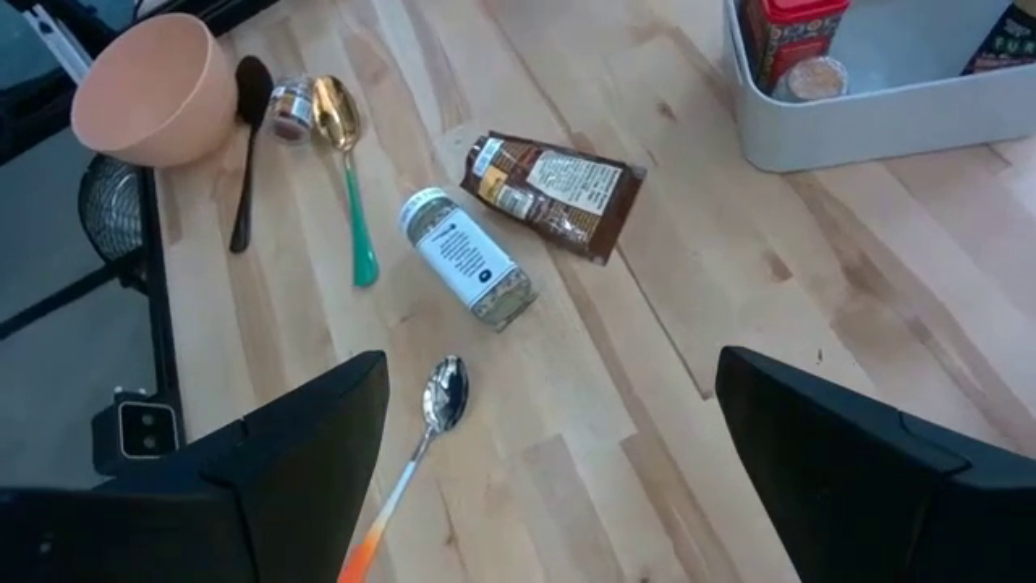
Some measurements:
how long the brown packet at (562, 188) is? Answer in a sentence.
End to end, the brown packet at (562, 188) spans about 122 millimetres.
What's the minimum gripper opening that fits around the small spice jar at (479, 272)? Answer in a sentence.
The breadth of the small spice jar at (479, 272) is about 41 millimetres.
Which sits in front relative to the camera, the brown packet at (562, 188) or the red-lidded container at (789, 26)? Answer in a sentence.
Of the brown packet at (562, 188) and the red-lidded container at (789, 26), the camera is closer to the red-lidded container.
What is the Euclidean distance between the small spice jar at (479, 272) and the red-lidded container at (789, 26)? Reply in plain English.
Straight-line distance, the small spice jar at (479, 272) to the red-lidded container at (789, 26): 235 millimetres.
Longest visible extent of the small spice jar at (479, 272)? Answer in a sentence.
Based on the photo, the length of the small spice jar at (479, 272) is estimated at 111 millimetres.
